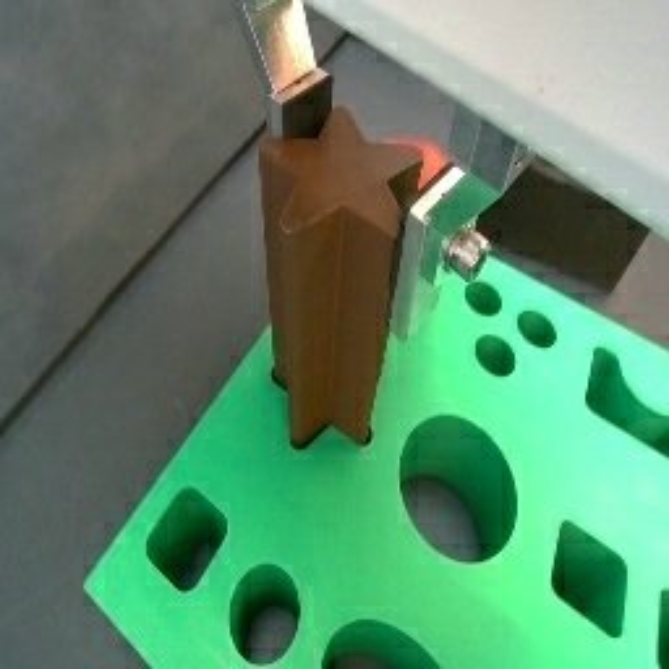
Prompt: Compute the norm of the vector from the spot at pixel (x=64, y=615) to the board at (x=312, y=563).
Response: The distance of the spot at pixel (x=64, y=615) from the board at (x=312, y=563) is about 12.9 cm.

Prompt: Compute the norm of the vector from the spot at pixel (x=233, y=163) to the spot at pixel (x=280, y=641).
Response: The distance of the spot at pixel (x=233, y=163) from the spot at pixel (x=280, y=641) is about 30.3 cm.

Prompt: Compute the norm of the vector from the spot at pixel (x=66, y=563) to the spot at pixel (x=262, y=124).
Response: The distance of the spot at pixel (x=66, y=563) from the spot at pixel (x=262, y=124) is about 32.0 cm.

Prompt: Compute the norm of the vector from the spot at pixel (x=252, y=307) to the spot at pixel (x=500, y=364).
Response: The distance of the spot at pixel (x=252, y=307) from the spot at pixel (x=500, y=364) is about 16.8 cm.

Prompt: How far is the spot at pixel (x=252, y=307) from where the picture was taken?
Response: The z-distance from the camera to the spot at pixel (x=252, y=307) is 29.6 cm.

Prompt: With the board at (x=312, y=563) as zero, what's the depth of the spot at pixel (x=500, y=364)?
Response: Seen from the camera, the spot at pixel (x=500, y=364) lies further off than the board at (x=312, y=563) by about 6.7 cm.

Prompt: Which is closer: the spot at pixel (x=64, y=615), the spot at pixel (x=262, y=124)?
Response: Weighing the spot at pixel (x=64, y=615) against the spot at pixel (x=262, y=124) for camera distance, the nearer is the spot at pixel (x=64, y=615).

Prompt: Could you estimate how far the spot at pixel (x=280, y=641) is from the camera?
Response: Looking through the camera, the spot at pixel (x=280, y=641) is about 19.4 cm away.

